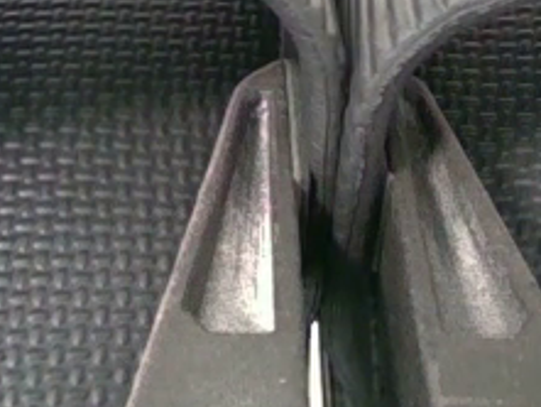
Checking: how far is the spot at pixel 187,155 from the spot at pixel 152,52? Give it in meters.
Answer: Around 0.02 m.
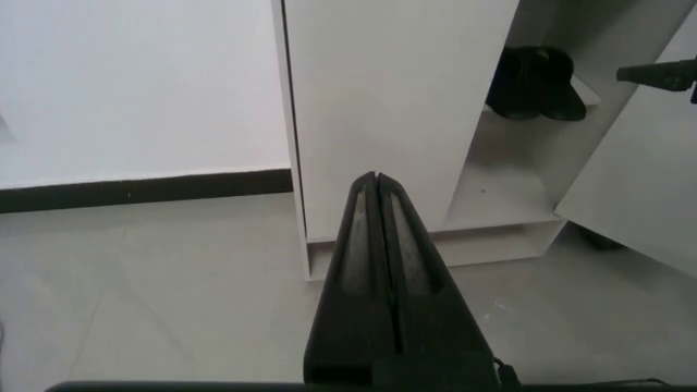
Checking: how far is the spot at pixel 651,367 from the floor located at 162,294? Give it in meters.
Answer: Around 0.80 m.
